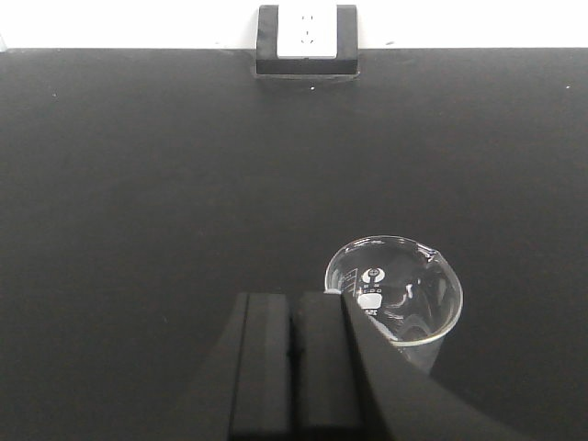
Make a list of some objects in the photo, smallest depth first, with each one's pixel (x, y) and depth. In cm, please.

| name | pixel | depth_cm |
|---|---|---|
| clear glass beaker | [409, 291] | 30.2 |
| white power outlet | [309, 30] | 66.1 |

